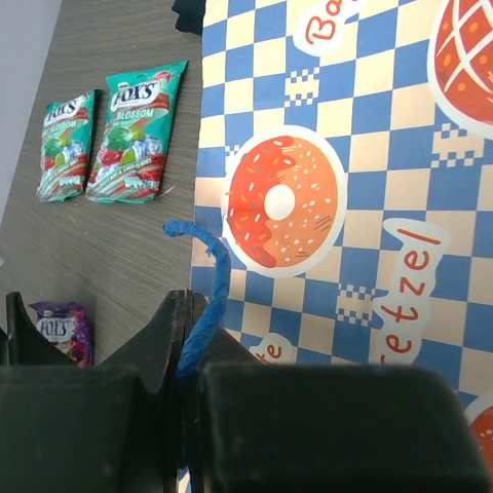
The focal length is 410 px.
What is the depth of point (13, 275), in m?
0.69
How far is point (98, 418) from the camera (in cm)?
3.2
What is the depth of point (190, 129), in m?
0.44
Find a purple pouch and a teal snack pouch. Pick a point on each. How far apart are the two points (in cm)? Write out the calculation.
Purple pouch: pixel (63, 324), depth ≈ 51.0 cm
Teal snack pouch: pixel (130, 158), depth ≈ 46.6 cm
Gap in the image plane ≈ 21.9 cm
Depth gap = 51.0 − 46.6 = 4.4 cm
Straight-line distance = √(gap in the image plane² + depth gap²) = √(21.9² + 4.4²) = 22.3 cm
